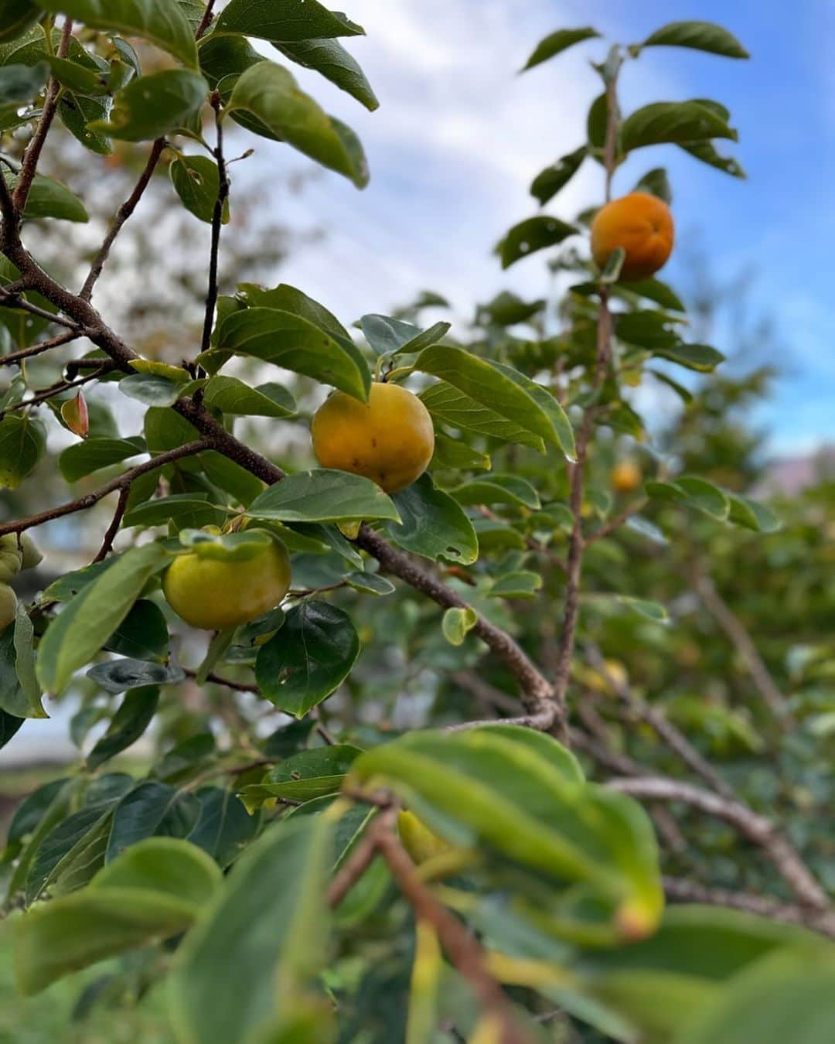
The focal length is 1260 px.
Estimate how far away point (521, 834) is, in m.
0.417
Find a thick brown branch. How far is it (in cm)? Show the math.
Pixel: (483, 628)
Edges: (362, 527), (565, 736)
Size in the image = sqrt((565 - 362)^2 + (736 - 527)^2) = 291 px
Real size: about 19.8 cm
Distance = focal length * real size / size in the image = 1260 * 19.8 / 291 = 85.7 cm
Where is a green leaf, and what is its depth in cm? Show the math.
Pixel: (526, 814)
Edges: (379, 745), (658, 880)
Size in the image = sqrt((658 - 379)^2 + (880 - 745)^2) = 310 px
Real size: about 10.5 cm
Distance = focal length * real size / size in the image = 1260 * 10.5 / 310 = 42.7 cm
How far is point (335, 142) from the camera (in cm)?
59.0
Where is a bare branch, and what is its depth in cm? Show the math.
Pixel: (215, 226)
Edges: (206, 349), (219, 95)
Size in the image = sqrt((219 - 206)^2 + (349 - 95)^2) = 254 px
Real size: about 13.5 cm
Distance = focal length * real size / size in the image = 1260 * 13.5 / 254 = 67.0 cm
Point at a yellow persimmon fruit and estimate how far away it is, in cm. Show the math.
Pixel: (226, 587)
Edges: (166, 597), (289, 575)
Size in the image = sqrt((289 - 166)^2 + (597 - 575)^2) = 125 px
Real size: about 6.6 cm
Distance = focal length * real size / size in the image = 1260 * 6.6 / 125 = 66.5 cm
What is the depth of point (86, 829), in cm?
80.2
